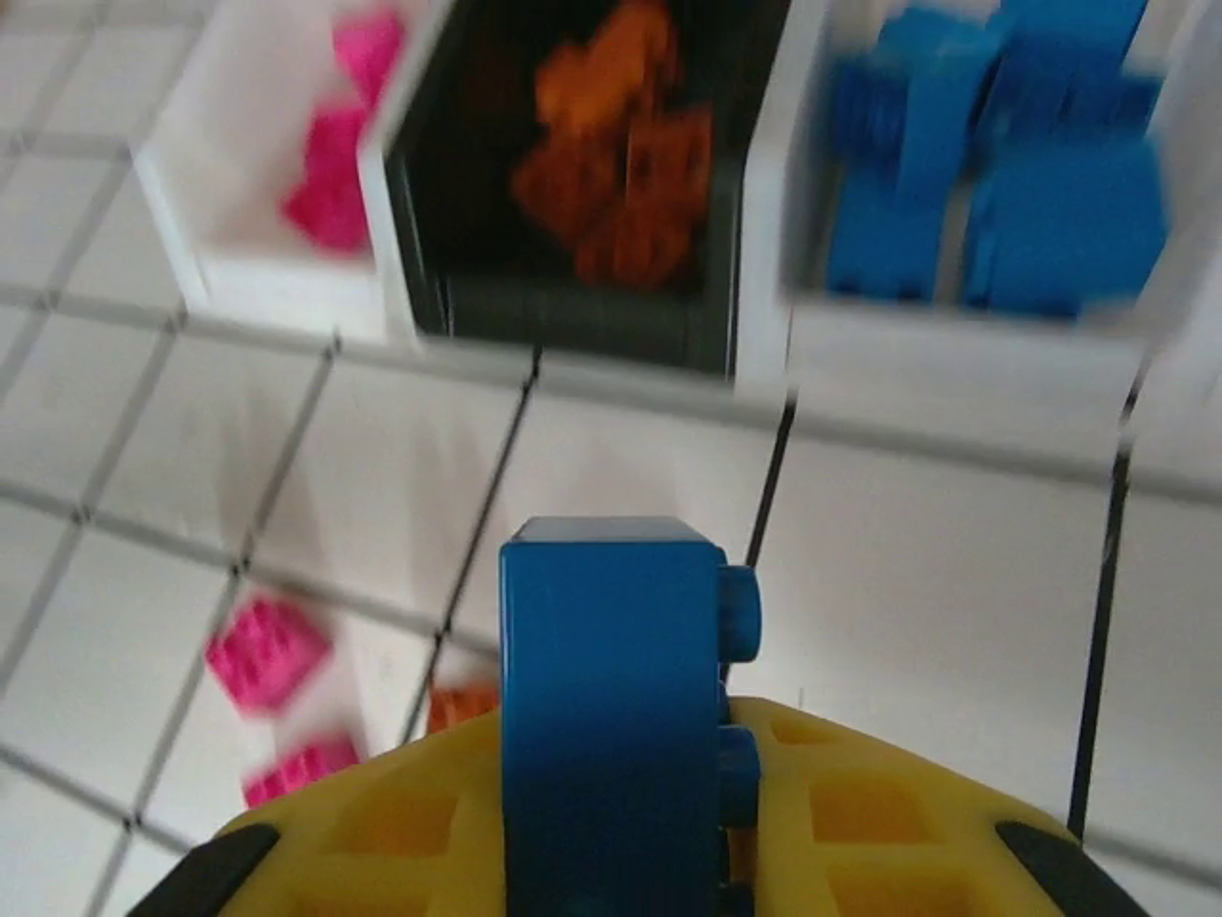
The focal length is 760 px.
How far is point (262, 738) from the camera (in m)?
0.277
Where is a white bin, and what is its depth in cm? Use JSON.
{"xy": [1037, 386], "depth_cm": 20.2}
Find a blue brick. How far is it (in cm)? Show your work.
Position in the image: (625, 612)
Endpoints: (503, 718), (718, 718)
Size in the image = 718 - 503 = 215 px
Physical size: about 2.0 cm
Depth = focal length * physical size / size in the image = 760 * 2.0 / 215 = 7.1 cm
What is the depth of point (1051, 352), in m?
0.197
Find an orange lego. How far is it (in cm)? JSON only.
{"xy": [673, 144], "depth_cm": 28.0}
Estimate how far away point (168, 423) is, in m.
0.346
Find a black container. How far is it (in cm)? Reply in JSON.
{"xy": [489, 277], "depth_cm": 26.0}
